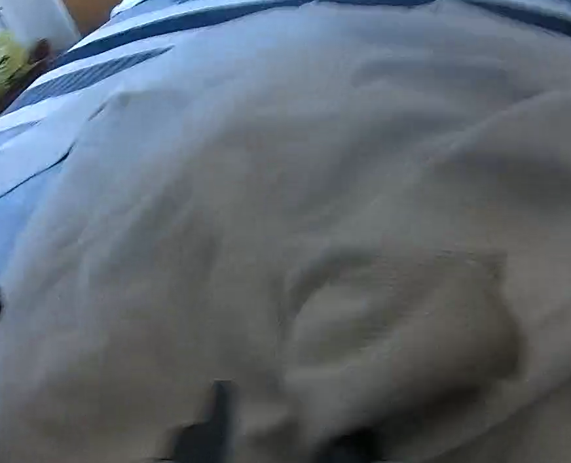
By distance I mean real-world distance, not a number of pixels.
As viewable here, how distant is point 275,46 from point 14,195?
0.297m

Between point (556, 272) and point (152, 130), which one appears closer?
point (556, 272)

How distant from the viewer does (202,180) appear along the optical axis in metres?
0.241

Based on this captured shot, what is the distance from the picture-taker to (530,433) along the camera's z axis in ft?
0.375

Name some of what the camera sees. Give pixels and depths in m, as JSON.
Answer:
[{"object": "beige sweatshirt", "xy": [376, 231], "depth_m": 0.184}]

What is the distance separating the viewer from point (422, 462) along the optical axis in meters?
0.116

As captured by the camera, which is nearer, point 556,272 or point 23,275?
point 556,272

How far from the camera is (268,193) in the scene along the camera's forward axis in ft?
0.715

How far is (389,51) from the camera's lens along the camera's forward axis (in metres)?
0.312

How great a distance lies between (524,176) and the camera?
19.5cm

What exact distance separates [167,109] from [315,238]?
0.214m

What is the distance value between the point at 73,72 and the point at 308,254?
0.657 m

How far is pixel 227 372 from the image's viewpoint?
156mm

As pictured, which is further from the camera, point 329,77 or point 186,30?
point 186,30

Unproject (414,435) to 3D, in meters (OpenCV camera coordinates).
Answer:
(0.045, 0.069, 0.120)

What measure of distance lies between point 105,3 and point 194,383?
250.1 centimetres

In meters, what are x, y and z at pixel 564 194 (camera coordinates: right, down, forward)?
(0.154, -0.026, 0.184)

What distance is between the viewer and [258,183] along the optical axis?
0.225 metres
